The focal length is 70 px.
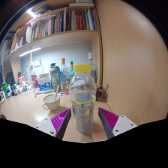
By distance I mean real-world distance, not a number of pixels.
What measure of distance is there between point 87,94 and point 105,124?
0.250ft

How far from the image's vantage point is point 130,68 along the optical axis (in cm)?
17.7

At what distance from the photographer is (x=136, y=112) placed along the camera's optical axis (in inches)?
5.59

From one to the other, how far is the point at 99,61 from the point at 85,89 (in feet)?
1.137

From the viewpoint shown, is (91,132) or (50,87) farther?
(50,87)

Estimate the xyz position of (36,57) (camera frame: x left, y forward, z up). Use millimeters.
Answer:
(673, 672, 367)

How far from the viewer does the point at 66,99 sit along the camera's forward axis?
1.439 feet

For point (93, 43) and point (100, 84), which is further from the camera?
point (93, 43)

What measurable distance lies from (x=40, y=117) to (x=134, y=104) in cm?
41.4

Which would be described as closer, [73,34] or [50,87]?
[73,34]

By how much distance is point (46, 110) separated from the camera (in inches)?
12.20

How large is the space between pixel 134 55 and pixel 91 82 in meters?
0.162

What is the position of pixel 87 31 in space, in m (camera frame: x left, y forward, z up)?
(-0.021, 0.345, 0.365)

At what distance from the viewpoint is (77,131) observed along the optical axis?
0.660ft

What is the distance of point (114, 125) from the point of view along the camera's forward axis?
72 millimetres

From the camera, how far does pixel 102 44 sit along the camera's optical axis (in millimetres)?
379

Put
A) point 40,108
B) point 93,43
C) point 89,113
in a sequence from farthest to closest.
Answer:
point 93,43, point 40,108, point 89,113

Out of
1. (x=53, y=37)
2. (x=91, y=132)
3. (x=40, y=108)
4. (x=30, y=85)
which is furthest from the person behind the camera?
(x=30, y=85)

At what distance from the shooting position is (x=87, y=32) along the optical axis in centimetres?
35.8

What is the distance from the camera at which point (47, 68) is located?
744mm

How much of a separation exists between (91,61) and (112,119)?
46.7cm

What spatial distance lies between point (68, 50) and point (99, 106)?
2.295 ft

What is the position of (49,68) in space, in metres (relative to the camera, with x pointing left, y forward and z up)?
(0.458, 0.747, 0.204)
